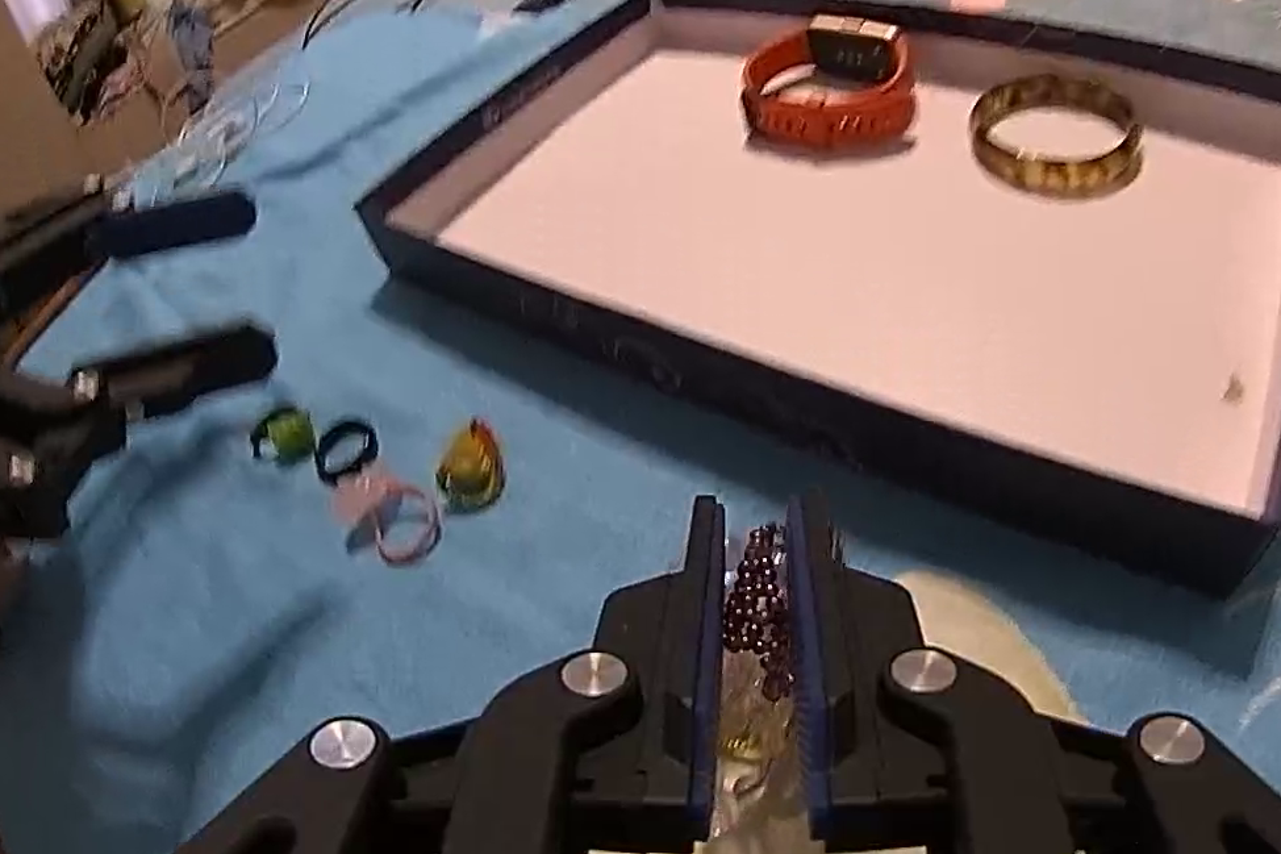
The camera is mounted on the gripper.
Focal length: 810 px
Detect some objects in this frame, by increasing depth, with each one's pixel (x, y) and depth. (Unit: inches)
green ring: [287, 436], 8.9 in
gold bangle: [1111, 171], 9.6 in

